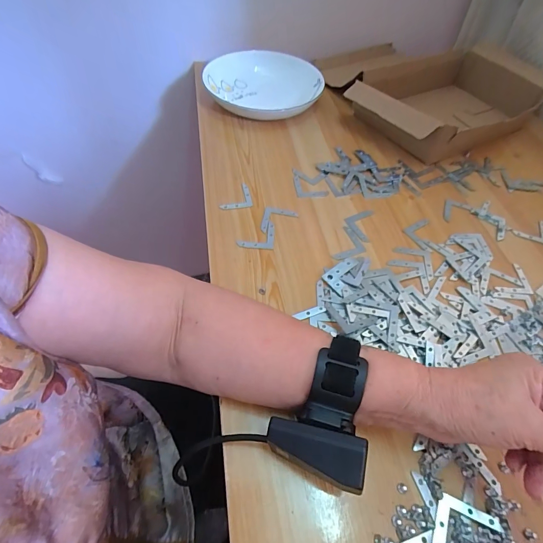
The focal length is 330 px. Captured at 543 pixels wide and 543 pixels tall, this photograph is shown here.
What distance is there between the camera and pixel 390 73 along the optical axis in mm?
596

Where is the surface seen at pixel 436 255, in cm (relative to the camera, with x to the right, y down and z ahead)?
(19.8, -1.9, 39.6)

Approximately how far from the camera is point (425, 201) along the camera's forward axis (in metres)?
0.456

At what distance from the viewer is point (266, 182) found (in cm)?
44.7

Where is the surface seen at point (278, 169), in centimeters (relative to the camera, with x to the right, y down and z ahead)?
(1.0, -14.4, 46.4)

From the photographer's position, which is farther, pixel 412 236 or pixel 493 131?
pixel 493 131

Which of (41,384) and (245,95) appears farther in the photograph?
(245,95)

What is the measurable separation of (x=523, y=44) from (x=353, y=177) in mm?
520

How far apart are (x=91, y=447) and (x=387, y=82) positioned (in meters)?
0.702

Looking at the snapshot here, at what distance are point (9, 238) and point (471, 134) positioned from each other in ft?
1.883

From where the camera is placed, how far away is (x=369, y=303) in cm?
33.9

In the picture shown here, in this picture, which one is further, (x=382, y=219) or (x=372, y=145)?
(x=372, y=145)

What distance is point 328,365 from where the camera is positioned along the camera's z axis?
0.772 ft

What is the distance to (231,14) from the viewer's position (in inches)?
23.42

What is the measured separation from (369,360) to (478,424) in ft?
0.240

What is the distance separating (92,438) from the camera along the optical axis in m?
0.199

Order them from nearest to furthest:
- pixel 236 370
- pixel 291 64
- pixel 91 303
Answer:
1. pixel 91 303
2. pixel 236 370
3. pixel 291 64

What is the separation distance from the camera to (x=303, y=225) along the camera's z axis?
407 mm

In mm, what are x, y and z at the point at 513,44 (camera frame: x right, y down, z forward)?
(483, -452, 658)

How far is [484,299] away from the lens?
361 mm

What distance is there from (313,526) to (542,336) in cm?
29.2

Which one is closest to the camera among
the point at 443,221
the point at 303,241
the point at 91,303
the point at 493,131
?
the point at 91,303

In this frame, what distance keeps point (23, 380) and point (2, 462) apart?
0.039 metres
